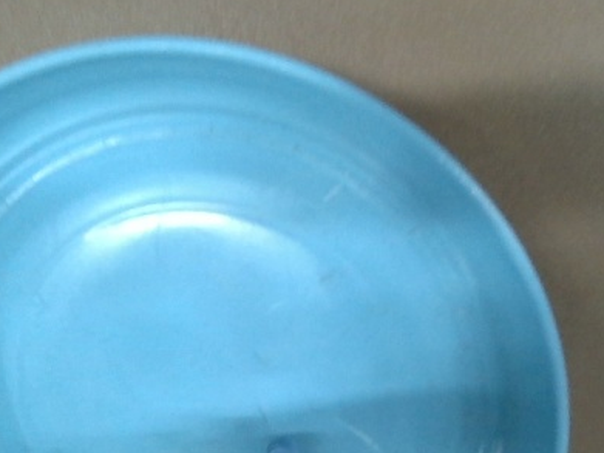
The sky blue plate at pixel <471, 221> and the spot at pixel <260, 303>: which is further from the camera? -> the spot at pixel <260, 303>
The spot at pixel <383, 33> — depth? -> 6.2 in
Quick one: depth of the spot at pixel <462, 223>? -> 5.6 in
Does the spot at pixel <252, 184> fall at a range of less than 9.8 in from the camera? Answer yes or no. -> yes
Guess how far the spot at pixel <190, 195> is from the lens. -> 6.4 in
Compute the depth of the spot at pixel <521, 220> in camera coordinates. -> 6.3 in
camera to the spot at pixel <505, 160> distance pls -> 6.3 in
